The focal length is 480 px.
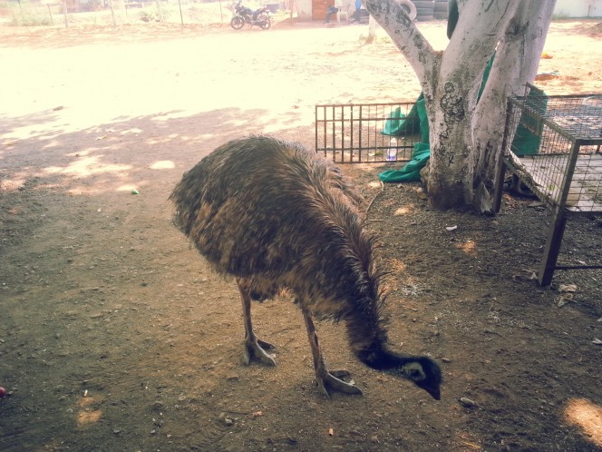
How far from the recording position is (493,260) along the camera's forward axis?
4799 millimetres

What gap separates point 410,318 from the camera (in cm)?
415

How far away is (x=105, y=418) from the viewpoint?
10.8 feet

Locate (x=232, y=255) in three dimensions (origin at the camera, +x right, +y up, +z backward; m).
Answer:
(-0.46, -0.20, -3.24)

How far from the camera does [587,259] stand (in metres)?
4.72

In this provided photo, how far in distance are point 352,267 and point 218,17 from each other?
2958 cm

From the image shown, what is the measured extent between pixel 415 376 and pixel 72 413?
2349 mm

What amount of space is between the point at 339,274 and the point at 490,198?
3.53 metres

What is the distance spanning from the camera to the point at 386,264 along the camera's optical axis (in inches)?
192

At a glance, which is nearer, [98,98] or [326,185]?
[326,185]

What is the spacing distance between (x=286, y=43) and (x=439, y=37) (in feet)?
19.5

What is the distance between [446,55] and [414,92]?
620 cm

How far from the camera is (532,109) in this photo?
467cm

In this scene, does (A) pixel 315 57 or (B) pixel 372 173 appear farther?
(A) pixel 315 57

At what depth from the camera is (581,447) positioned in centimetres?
295

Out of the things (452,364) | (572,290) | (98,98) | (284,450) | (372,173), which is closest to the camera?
(284,450)

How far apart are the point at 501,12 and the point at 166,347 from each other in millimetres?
4327

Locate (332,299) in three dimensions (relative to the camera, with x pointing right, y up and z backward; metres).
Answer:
(0.19, -0.44, -2.94)

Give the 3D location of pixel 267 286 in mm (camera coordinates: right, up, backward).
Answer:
(-228, -404, -3246)

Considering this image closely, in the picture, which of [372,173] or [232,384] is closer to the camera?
[232,384]

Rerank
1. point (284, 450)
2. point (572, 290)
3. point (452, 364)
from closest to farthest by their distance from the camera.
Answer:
point (284, 450) → point (452, 364) → point (572, 290)

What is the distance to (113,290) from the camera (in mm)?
4698

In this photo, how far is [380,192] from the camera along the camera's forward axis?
20.8 ft
